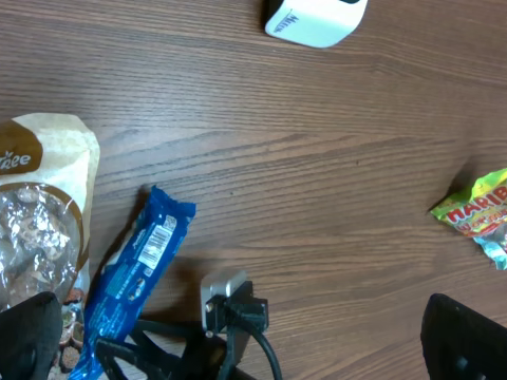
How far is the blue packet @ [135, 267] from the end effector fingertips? ~216 millimetres
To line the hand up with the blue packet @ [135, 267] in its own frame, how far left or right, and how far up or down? 85 millimetres to the left, then 115 millimetres down
